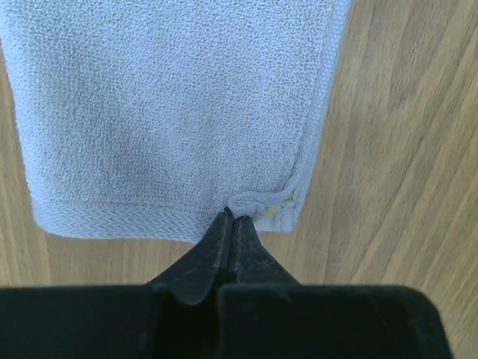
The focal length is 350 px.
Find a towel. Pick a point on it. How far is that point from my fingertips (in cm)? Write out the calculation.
Where the fingertips would meet: pixel (235, 220), depth ≈ 14.9 cm
Towel: pixel (171, 81), depth ≈ 13.6 cm
Ahead = object depth - fingertip depth = 13.6 - 14.9 = -1.3 cm
Right of the fingertips ≈ -2.4 cm
Down from the fingertips ≈ -5.5 cm
Distance = √(ahead² + right² + down²) = √((-1.3)² + (-2.4)² + (-5.5)²) = 6.1 cm
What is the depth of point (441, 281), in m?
0.182
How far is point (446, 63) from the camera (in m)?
0.135
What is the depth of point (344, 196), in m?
0.162
